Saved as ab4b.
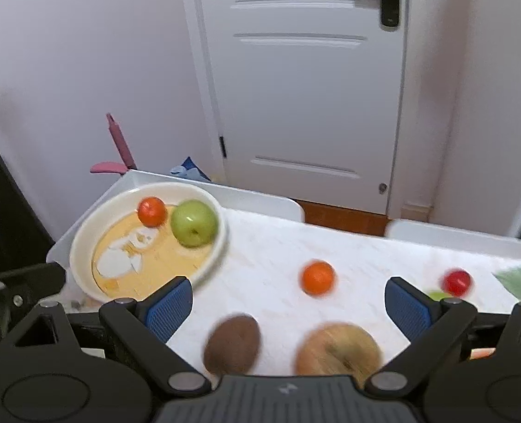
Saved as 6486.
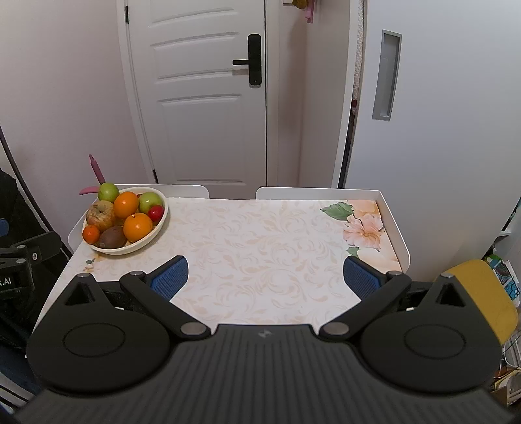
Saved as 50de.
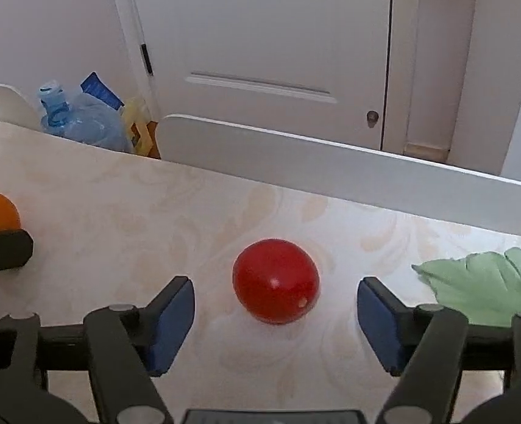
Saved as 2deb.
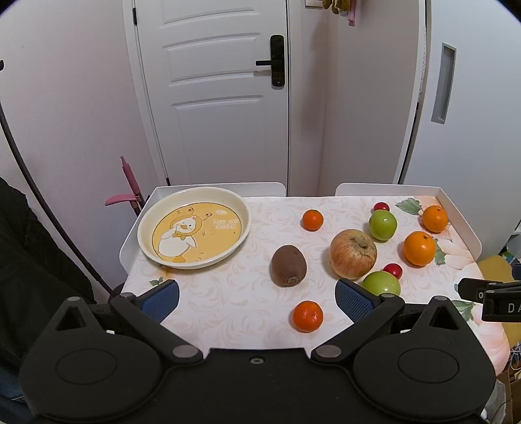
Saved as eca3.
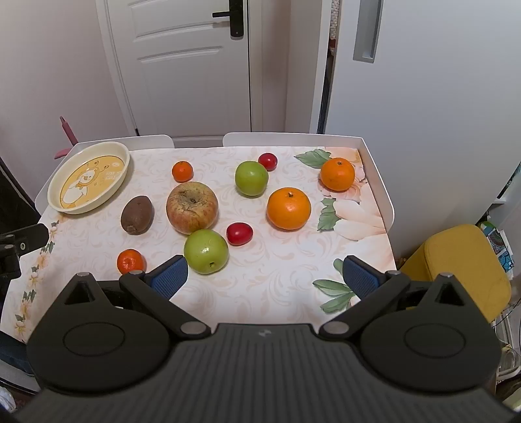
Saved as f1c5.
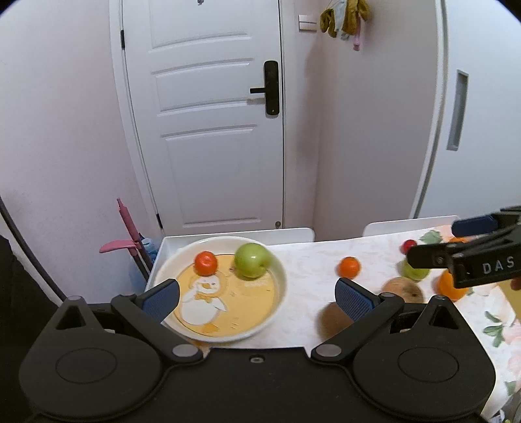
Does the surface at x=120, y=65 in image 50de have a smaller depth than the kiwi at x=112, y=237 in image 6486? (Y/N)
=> N
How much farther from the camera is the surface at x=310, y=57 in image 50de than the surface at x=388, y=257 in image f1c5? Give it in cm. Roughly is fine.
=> 74 cm
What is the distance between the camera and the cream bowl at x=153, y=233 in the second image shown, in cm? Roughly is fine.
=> 41 cm
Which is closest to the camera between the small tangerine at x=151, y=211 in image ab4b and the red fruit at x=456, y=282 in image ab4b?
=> the red fruit
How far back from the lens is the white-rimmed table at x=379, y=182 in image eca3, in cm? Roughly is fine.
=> 36 cm
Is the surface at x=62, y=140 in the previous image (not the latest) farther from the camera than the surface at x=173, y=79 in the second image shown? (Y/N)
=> N
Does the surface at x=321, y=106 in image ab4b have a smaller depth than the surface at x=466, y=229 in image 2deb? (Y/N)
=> N
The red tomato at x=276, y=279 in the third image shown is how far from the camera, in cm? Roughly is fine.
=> 16 cm
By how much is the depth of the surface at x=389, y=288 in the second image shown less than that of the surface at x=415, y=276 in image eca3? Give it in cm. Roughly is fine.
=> 62 cm
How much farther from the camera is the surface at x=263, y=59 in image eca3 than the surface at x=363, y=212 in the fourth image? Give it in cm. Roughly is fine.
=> 63 cm
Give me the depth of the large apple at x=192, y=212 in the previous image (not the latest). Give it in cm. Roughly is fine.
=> 30 cm
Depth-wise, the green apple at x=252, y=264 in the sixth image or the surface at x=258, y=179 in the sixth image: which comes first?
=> the green apple at x=252, y=264 in the sixth image
